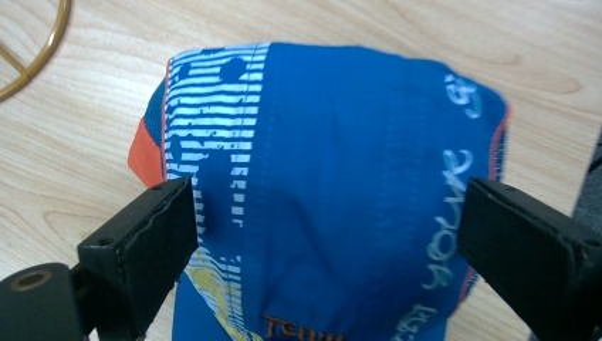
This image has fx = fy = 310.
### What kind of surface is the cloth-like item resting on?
It is resting on a light surface with a wood-grain pattern.

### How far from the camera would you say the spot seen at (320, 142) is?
0.102 m.

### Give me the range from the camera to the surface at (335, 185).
0.100 m.

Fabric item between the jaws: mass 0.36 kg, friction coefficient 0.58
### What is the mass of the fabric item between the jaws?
The fabric item has a mass of 0.36 kg.

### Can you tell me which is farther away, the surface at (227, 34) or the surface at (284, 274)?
The surface at (227, 34).

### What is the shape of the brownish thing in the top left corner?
Thin and curved

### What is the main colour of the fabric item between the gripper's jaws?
Blue

